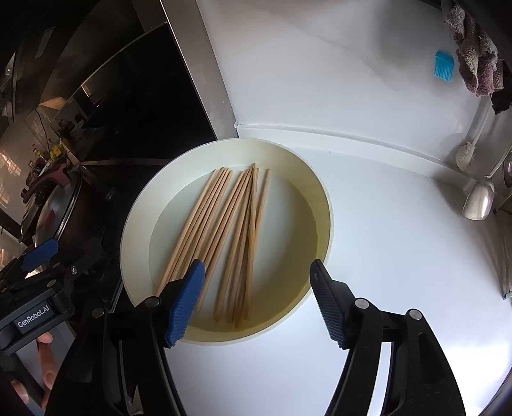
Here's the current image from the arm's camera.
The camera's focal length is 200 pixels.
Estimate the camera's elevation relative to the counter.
About 26.1 centimeters.

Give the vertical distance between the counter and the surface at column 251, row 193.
About 2.8 centimeters.

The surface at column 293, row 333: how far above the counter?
About 0.0 centimeters.

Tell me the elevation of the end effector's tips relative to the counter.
About 13.3 centimeters.

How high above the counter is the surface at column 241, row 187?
About 3.1 centimeters.

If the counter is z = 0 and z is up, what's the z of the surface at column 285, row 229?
About 2.6 centimeters.

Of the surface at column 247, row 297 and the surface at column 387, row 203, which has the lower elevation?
The surface at column 387, row 203.

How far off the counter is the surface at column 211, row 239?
About 3.2 centimeters.

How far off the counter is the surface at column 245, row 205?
About 3.1 centimeters.

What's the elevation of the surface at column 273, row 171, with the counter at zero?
About 3.4 centimeters.

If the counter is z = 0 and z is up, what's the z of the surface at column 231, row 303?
About 2.7 centimeters.

